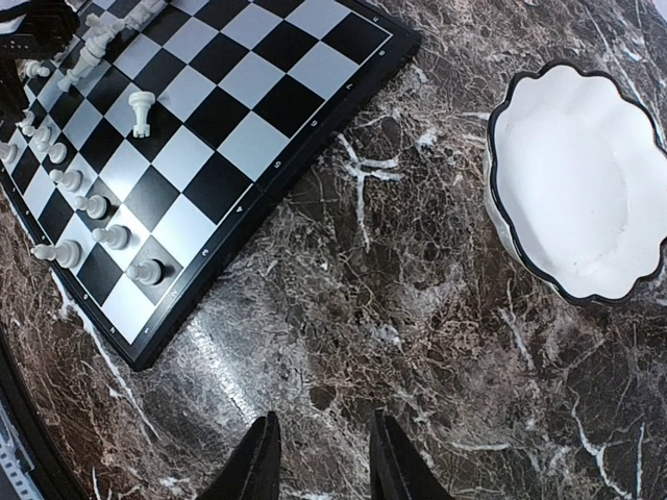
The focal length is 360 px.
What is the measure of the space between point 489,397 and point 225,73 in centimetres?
26.3

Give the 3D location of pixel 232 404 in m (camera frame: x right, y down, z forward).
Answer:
(-0.058, 0.098, 0.208)

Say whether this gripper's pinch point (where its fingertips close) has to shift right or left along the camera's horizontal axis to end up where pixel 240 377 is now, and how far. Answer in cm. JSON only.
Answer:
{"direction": "left", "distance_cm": 5.2}

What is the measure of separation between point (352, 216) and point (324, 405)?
11.5cm

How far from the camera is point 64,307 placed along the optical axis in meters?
0.22

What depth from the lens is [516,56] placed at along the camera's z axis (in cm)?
20.3

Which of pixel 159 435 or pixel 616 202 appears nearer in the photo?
pixel 616 202

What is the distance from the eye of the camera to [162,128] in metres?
0.20

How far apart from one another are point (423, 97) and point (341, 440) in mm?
222

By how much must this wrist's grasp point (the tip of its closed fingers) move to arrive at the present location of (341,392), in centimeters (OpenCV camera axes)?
(1.0, 3.3, 10.9)

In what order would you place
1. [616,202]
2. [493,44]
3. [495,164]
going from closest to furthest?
1. [495,164]
2. [616,202]
3. [493,44]

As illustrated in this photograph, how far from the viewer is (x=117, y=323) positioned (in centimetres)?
20.1

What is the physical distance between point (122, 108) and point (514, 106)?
0.814 feet

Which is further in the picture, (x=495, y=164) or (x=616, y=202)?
(x=616, y=202)

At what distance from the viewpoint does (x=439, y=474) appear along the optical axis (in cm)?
19.4

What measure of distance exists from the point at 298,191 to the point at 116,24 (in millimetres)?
195

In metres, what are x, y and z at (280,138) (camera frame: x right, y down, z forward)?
(-0.025, -0.065, 0.197)

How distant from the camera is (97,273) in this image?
203 millimetres

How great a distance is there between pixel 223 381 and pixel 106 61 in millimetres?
250

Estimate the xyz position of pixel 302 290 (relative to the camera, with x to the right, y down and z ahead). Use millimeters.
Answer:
(-12, 23, 208)

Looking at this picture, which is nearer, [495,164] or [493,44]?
[495,164]

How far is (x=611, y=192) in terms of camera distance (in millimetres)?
183

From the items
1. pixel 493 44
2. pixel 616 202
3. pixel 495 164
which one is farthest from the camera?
pixel 493 44

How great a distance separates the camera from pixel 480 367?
19.6 centimetres

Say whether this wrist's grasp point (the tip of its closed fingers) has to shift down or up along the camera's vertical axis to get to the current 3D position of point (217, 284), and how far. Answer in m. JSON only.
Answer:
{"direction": "up", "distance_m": 0.031}

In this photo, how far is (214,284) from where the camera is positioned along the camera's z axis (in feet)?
0.70

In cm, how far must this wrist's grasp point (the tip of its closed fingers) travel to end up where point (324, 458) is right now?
13.4
